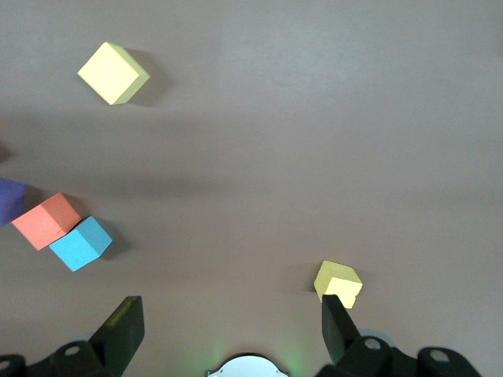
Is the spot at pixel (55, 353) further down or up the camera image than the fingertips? Down.
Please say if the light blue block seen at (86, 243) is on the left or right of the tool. Left.
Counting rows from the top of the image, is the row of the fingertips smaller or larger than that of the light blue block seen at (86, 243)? Larger.
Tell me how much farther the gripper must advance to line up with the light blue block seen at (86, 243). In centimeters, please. 33.8 cm.
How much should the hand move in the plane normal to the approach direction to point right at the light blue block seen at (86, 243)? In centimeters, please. Left by 26.4 cm / down by 6.9 cm.
